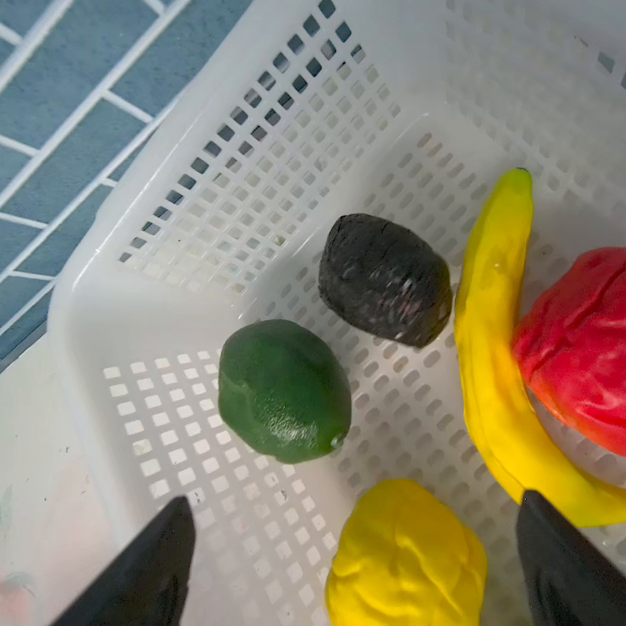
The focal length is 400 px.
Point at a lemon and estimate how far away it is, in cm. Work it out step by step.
Position in the image: (406, 549)
Opposite edges: (337, 552), (485, 552)
Size in pixels = 485 − 337 = 148 px
True size ≈ 6.2 cm
Distance from the camera = focal length × true size / size in pixels = 400 × 6.2 / 148 = 16.8 cm
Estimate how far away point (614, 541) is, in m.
0.185
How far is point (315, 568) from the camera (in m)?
0.204
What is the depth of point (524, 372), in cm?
16.3
